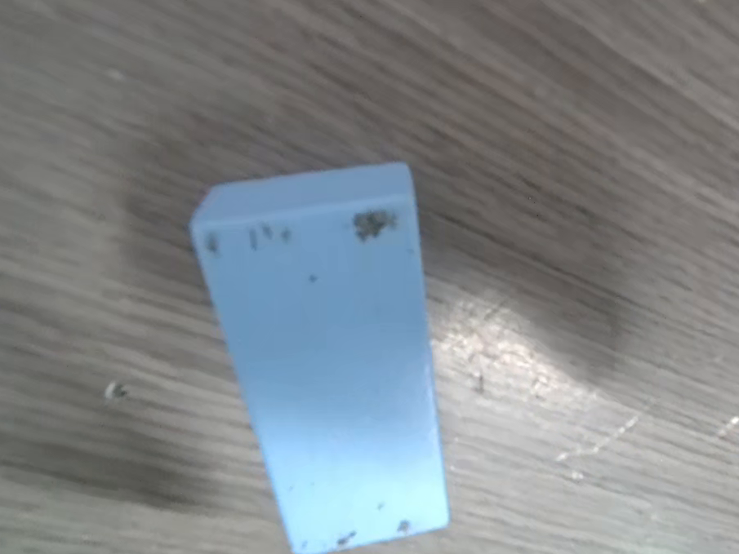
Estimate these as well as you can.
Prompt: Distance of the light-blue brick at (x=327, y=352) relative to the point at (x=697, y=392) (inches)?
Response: 3.1 inches

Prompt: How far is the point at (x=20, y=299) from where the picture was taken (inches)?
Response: 3.6 inches

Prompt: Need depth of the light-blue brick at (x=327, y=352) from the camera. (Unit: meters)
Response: 0.081 meters

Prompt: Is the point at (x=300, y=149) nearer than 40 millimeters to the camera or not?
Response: no

